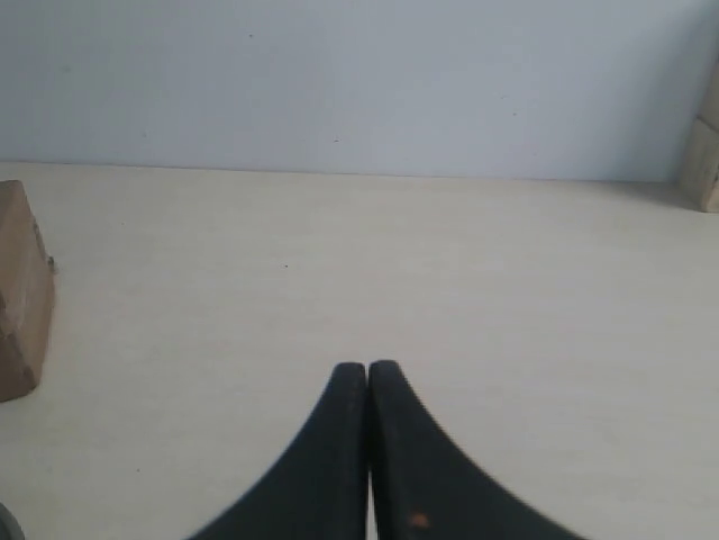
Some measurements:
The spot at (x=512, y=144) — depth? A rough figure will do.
26 inches
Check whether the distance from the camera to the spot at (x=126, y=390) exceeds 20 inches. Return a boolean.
false
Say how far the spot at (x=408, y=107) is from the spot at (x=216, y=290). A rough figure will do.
12 inches
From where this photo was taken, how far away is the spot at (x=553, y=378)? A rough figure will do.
15 inches
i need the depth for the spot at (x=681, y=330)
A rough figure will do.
17 inches
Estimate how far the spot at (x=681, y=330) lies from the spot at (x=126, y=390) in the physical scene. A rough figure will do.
16 inches
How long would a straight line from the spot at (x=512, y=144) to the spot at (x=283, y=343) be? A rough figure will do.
15 inches
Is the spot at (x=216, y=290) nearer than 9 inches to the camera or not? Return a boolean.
false
